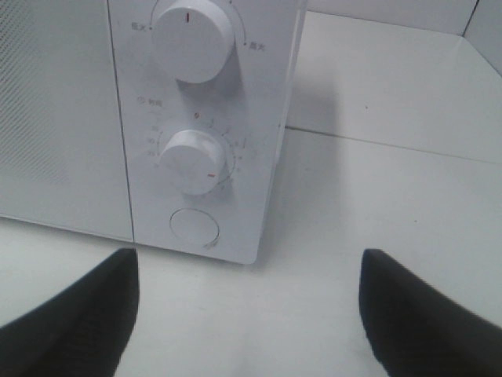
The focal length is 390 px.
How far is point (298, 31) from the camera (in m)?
0.208
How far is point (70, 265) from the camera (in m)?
0.291
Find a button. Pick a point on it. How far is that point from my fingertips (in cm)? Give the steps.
Where the fingertips would meet: at (251, 275), depth ≈ 12.0 cm
Button: at (194, 228), depth ≈ 27.5 cm
Forward = object depth − fingertip depth = 27.5 − 12.0 = 15.5 cm
Right of the fingertips ≈ -4.0 cm
Down from the fingertips ≈ 0.7 cm
Distance = √(forward² + right² + down²) = √(15.5² + (-4.0)² + 0.7²) = 16.0 cm
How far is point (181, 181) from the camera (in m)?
0.231
